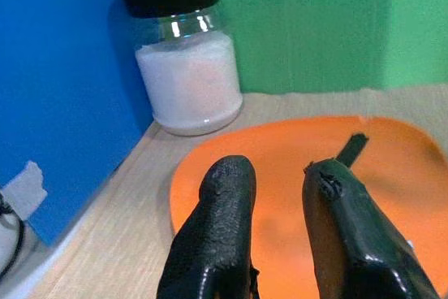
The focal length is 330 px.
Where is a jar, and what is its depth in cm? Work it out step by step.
Pixel: (183, 45)
Edges: (138, 64), (232, 44)
Size in the image = √((232 − 138)² + (64 − 44)²) = 96 px
Real size ≈ 10.8 cm
Depth = focal length × real size ÷ size in the image = 330 × 10.8 ÷ 96 = 37.1 cm
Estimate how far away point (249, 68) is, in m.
0.448
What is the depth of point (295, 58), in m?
0.431
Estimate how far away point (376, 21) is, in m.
0.393
